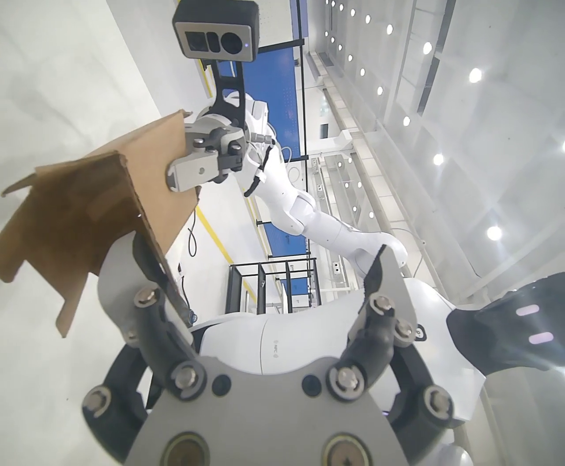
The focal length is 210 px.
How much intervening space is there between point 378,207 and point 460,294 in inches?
96.97

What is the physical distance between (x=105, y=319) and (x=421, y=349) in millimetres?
537

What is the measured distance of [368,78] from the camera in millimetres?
5027

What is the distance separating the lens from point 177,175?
145 mm

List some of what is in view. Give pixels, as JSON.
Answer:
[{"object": "carton", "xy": [88, 208]}]

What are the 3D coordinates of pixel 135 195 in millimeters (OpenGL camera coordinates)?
(-69, 21, -107)

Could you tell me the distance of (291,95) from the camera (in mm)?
2646

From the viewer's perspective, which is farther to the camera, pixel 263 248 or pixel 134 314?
pixel 263 248

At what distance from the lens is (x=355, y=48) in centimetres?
515.0

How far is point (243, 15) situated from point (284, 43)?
287.5cm

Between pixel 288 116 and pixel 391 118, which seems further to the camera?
pixel 391 118

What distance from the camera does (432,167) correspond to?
396.6 cm

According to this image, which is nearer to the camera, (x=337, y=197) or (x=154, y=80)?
(x=154, y=80)

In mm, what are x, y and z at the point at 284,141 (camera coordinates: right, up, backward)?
(226, 1427, -3154)

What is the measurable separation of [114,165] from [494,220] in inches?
181.73

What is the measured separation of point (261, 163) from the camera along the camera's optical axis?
293 millimetres

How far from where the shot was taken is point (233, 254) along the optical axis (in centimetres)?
290.1

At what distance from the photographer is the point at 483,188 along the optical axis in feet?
10.194
